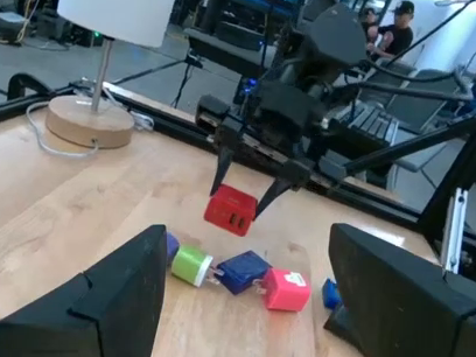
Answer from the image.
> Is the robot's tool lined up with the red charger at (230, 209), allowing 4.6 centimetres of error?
No.
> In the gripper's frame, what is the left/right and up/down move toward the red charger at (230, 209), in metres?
Right: 0.007 metres; down: 0.107 metres.
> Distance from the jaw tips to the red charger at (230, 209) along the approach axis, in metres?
0.240 metres.
